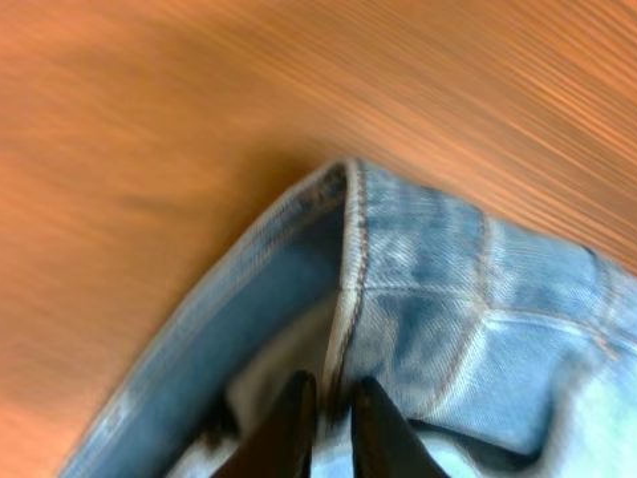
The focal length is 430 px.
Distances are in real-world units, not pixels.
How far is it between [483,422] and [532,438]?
1.22 inches

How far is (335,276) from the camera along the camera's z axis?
200 millimetres

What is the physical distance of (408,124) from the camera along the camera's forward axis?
214 millimetres

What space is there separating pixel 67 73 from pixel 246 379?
6.52 inches

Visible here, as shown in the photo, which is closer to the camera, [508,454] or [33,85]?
[33,85]

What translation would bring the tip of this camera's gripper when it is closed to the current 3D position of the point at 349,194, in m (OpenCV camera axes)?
(0.011, -0.055, 0.105)

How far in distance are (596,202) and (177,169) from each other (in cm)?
21.6

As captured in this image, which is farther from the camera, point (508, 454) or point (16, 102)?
point (508, 454)

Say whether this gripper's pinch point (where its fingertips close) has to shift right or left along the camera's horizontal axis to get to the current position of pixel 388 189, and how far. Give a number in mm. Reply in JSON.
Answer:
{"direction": "right", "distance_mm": 30}

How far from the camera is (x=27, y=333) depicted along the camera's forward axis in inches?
8.35

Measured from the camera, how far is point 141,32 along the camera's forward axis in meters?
0.21

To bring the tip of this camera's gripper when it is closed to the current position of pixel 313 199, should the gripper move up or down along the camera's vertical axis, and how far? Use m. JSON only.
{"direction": "up", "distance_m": 0.053}

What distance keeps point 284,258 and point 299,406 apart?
0.13 m

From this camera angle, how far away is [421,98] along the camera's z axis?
0.701 feet

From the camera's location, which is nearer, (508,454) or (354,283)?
(354,283)

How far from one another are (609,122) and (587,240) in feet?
0.21

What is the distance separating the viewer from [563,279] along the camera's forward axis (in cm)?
21.6

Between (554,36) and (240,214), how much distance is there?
0.601 ft

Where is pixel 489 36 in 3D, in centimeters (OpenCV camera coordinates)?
(8.6, -10.2, 21.3)

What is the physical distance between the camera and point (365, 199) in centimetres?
20.1

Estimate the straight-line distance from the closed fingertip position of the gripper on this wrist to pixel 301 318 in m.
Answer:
0.10

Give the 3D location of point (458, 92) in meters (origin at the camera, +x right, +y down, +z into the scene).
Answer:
(0.071, -0.074, 0.214)

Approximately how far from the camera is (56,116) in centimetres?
20.6

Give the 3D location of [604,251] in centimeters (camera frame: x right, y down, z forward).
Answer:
(15.3, 0.7, 22.3)

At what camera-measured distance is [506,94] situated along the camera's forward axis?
0.706ft
